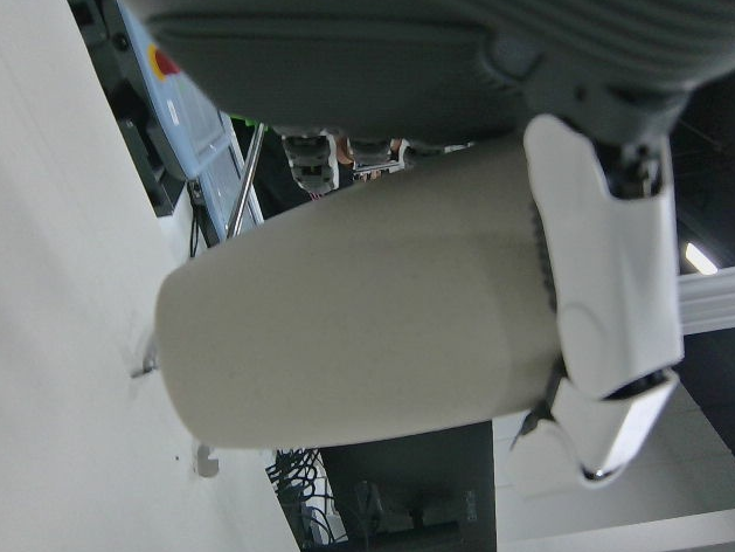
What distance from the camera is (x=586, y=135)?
0.073 m

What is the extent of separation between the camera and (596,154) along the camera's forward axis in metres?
0.073

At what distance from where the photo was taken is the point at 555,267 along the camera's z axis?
85 millimetres

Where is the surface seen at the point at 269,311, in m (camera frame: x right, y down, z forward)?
(-0.021, 0.008, 0.115)

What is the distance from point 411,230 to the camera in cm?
10.9

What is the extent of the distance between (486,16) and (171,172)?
59.9cm

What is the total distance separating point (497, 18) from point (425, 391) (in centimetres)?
7.0

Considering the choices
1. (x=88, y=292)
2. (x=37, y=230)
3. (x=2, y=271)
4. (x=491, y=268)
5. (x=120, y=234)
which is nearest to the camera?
(x=491, y=268)

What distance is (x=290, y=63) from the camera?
79mm

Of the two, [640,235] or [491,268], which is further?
[491,268]

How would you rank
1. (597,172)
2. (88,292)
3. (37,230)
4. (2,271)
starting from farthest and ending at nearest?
(88,292)
(37,230)
(2,271)
(597,172)

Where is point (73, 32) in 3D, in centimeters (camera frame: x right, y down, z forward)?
(-23.5, -19.5, 43.0)

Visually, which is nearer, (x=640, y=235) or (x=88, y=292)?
(x=640, y=235)

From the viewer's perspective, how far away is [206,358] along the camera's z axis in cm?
12.0

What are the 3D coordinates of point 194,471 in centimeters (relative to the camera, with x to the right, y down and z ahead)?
(-16.6, 18.8, 51.9)

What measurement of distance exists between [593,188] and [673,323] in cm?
2.5

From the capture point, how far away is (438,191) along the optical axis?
11.1cm

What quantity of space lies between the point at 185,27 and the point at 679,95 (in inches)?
2.55

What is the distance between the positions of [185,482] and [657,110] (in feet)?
1.706

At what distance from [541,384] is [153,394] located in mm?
426

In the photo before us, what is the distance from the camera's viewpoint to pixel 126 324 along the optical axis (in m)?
0.438

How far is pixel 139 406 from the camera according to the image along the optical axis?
43.8cm

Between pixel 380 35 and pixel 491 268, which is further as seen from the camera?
pixel 491 268
